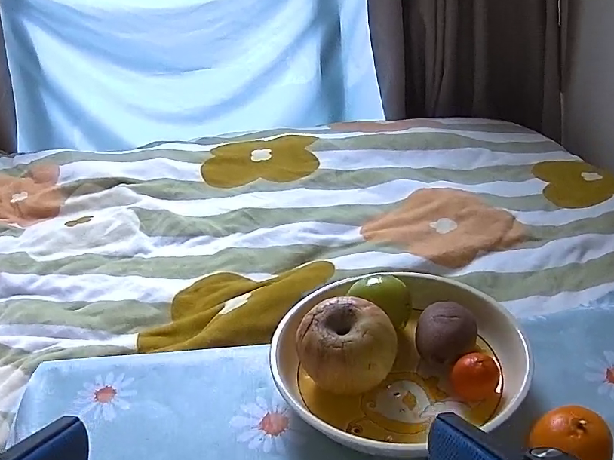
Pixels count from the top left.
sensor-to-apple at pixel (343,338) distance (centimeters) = 39
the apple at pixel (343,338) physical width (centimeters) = 7
